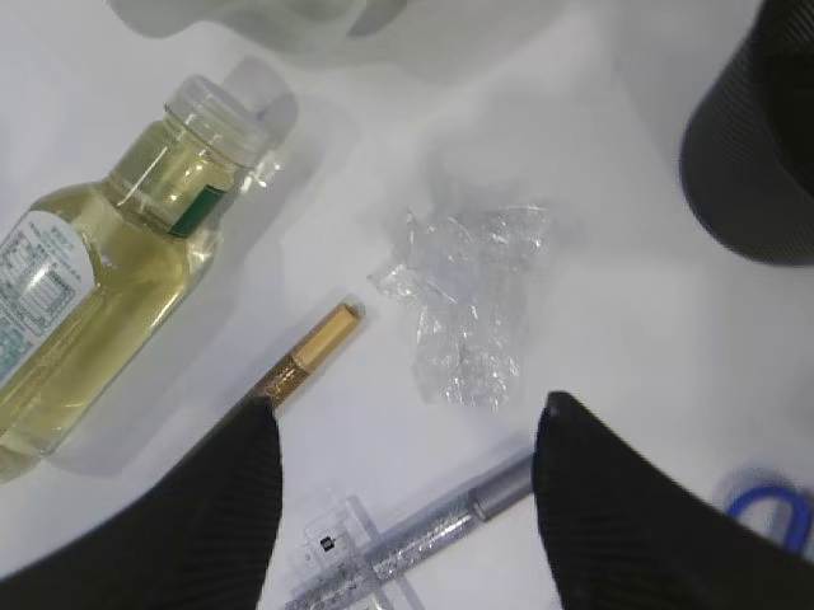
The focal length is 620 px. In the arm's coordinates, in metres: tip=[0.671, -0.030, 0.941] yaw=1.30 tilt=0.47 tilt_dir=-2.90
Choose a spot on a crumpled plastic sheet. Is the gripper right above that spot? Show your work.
Crumpled plastic sheet: at (468, 311)
Where the gripper would land: (480, 333)
Gap right in the image ~ -0.006 m
Gap up in the image ~ 0.010 m
Image right, in the arm's axes = (cos(yaw), sin(yaw)) = (cos(1.30), sin(1.30)) = (0.267, 0.964)
Image up, in the arm's axes = (-sin(yaw), cos(yaw)) = (-0.964, 0.267)
Move = gap right * image right + gap up * image up = -0.006 * (0.267, 0.964) + 0.010 * (-0.964, 0.267) = (-0.011, -0.003) m
Target = tip + move = (0.671, -0.030) + (-0.011, -0.003) = (0.660, -0.033) m
Length of the move = sqrt((-0.011)**2 + (-0.003)**2) = 0.011 m
Lined up (within 0.02 m)? 0.011 < 0.02, so yes
